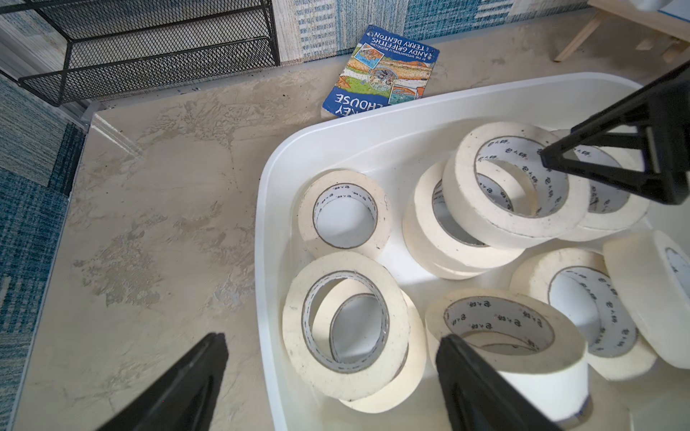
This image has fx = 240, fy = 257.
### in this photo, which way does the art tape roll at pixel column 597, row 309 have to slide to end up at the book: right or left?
left

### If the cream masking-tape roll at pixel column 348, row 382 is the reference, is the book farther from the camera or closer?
farther

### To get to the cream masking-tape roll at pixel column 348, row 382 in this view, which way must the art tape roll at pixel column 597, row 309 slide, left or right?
left

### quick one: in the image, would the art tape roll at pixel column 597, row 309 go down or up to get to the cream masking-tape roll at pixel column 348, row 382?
down

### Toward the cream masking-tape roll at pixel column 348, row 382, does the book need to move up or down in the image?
down

